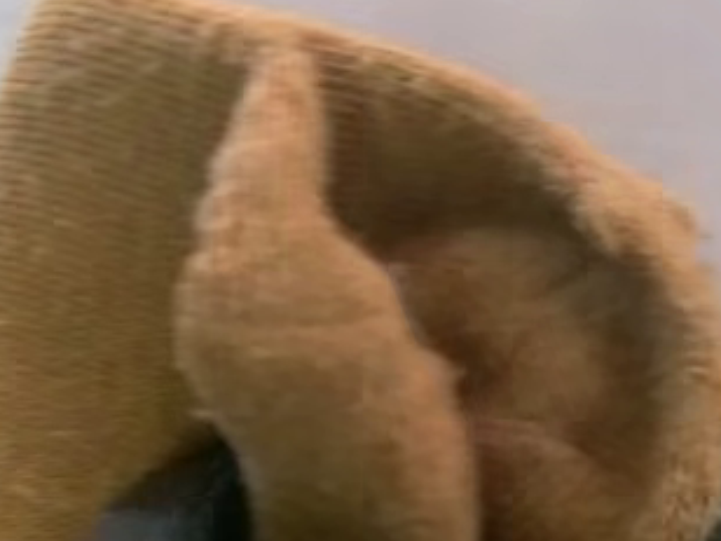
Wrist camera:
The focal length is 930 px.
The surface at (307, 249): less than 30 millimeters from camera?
no
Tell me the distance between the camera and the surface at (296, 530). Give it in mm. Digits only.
72
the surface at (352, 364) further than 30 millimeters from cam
yes
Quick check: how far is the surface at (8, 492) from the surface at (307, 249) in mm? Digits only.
40
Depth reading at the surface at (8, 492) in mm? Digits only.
87
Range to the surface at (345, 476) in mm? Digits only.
69
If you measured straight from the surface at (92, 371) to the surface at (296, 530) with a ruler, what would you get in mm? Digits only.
31
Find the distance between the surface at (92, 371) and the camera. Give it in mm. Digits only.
92
